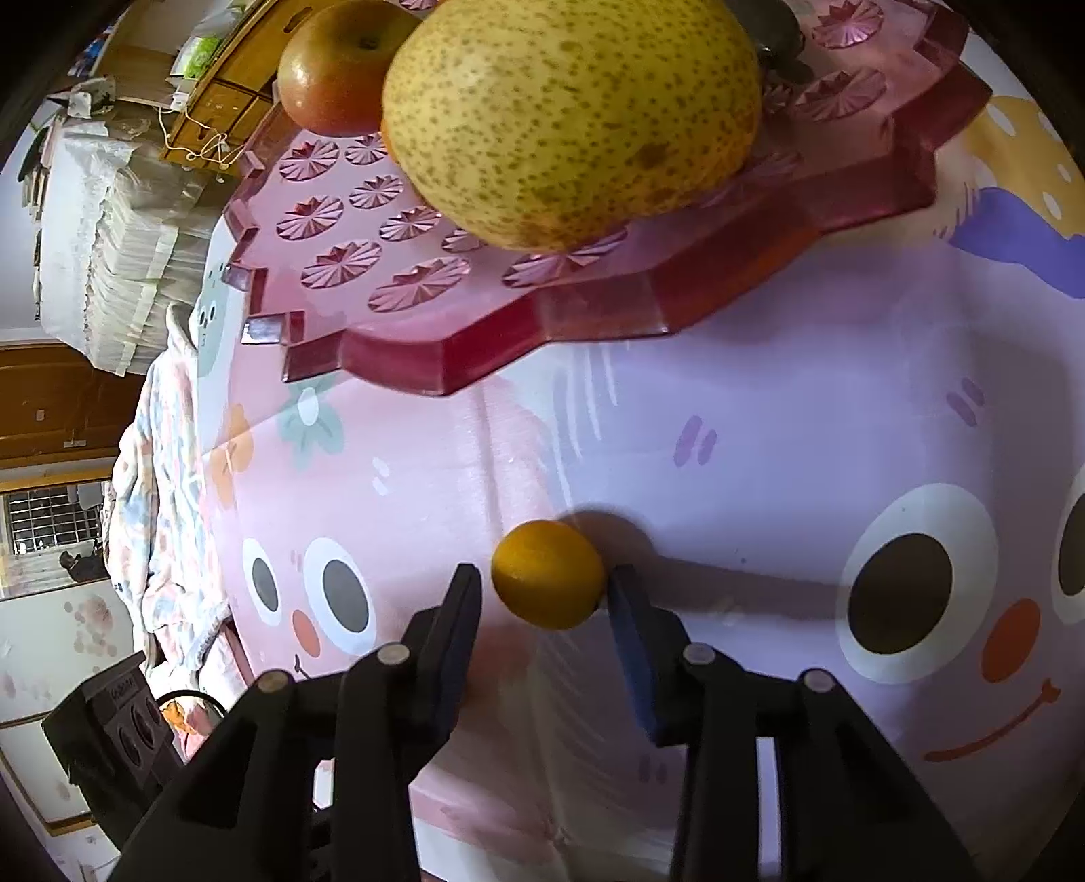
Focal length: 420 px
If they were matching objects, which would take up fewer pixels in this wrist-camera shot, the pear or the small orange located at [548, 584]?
the small orange
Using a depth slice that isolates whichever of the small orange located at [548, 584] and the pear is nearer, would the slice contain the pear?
yes
